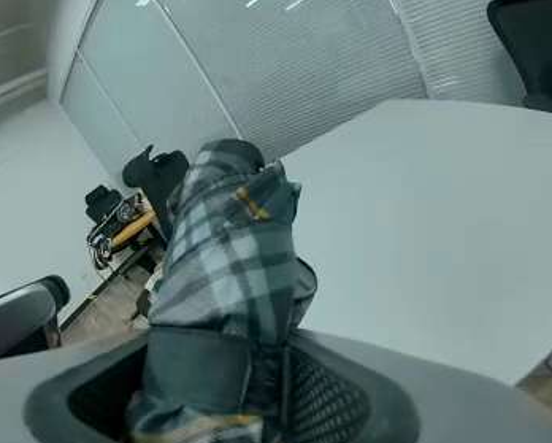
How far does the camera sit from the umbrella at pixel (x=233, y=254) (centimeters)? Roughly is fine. Around 8 centimeters
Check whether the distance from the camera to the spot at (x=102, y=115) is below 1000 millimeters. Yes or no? No
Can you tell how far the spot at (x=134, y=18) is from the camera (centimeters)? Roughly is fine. Around 108 centimeters
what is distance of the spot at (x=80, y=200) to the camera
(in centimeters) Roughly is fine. Around 227 centimeters
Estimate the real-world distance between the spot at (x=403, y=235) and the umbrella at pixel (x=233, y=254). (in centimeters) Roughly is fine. Around 36 centimeters
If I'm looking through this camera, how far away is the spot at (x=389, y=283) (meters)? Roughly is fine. Around 0.32 meters
